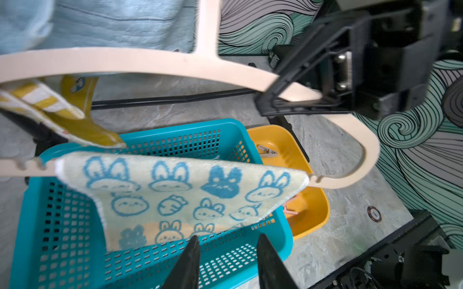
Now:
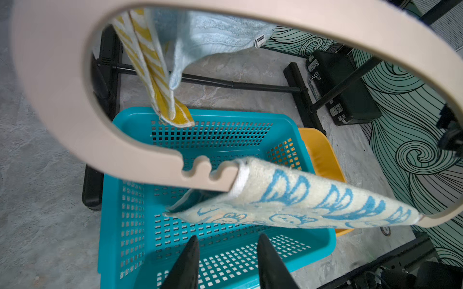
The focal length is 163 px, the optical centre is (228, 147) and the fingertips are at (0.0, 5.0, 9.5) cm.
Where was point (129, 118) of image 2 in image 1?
[59, 153]
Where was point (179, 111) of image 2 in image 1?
[106, 136]
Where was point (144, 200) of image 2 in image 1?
[89, 236]
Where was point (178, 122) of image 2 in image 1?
[105, 144]
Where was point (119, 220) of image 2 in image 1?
[35, 262]
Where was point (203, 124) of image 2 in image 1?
[151, 144]
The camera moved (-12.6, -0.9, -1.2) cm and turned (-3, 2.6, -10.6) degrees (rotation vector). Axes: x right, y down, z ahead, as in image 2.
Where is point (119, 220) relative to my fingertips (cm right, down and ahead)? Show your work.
Same point in image 1: (35, 262)
Lens distortion: small
Without the rotation = (35, 262) rotated by (3, -2.6, 10.6) degrees = (4, 217)
Disparity in x = 4 - 119 = -115 px
Pixels from centre = 4 - 228 = -224 px
Depth = (focal length * move right - pixels from centre * move ahead) / disparity = (163 * (-12.6) - (-224) * (-1.2)) / (-115) = (-2053.8 - 268.8) / (-115) = -2322.6 / (-115) = 20.2 cm
Right of the camera ≈ -13.6 cm
Down from the camera ≈ 8.4 cm
Offset = (right, down, depth) - fingertips = (-13.6, 8.4, 20.2) - (0.0, 5.0, 9.5) = (-13.6, 3.4, 10.7) cm
Is that point where the fingertips would close? no
